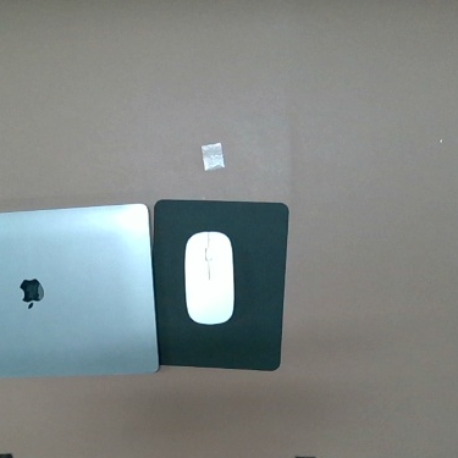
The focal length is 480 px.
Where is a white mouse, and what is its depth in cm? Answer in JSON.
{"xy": [209, 276], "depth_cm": 58.0}
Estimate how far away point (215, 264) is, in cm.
57.7
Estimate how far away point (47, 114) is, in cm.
57.6
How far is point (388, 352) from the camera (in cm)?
58.0
